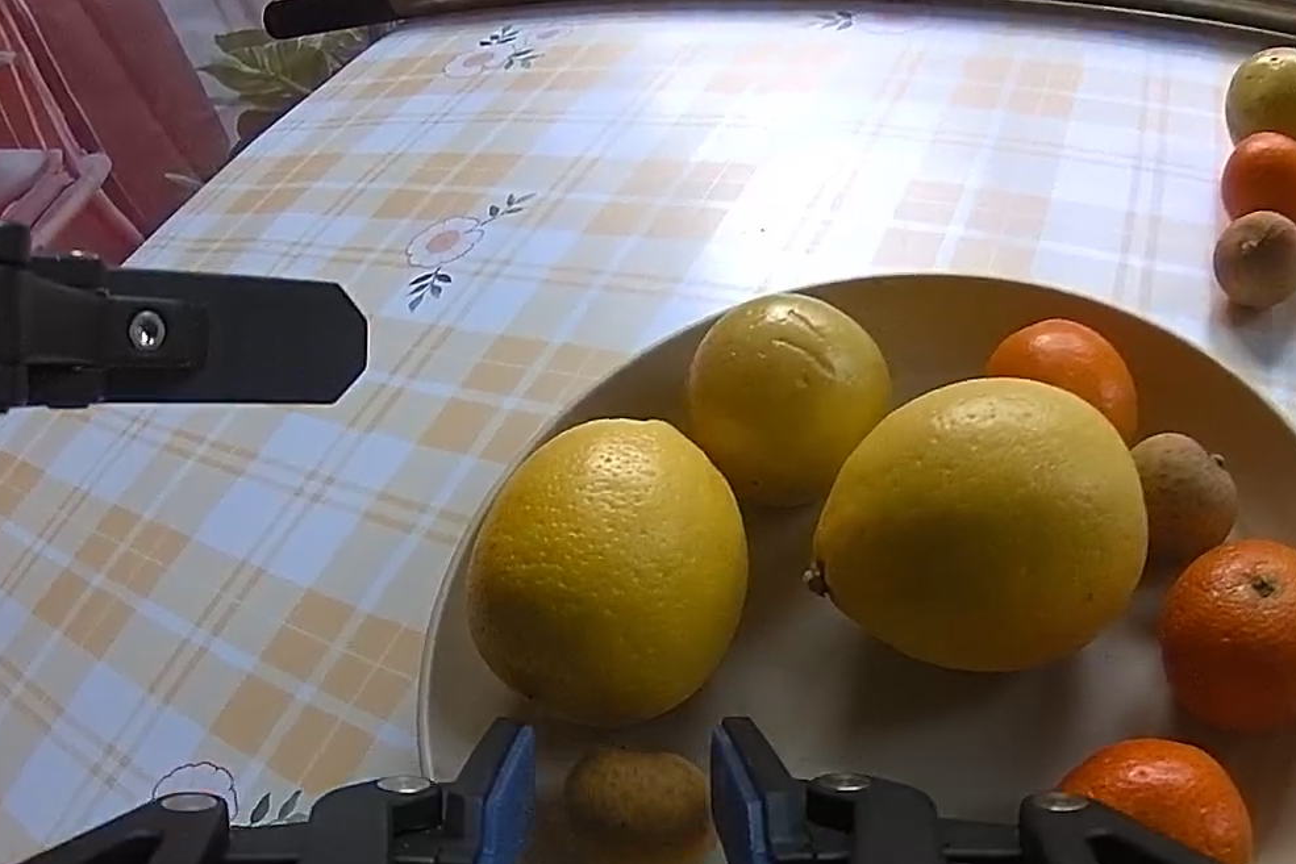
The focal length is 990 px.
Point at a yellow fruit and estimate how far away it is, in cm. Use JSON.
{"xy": [608, 564], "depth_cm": 17.4}
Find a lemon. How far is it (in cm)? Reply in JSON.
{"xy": [1280, 90], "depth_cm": 23.7}
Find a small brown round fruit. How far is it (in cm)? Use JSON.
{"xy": [1259, 262], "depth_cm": 22.1}
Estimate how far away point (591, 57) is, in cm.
44.2
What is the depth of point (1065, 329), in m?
0.202
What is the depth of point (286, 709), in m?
0.237
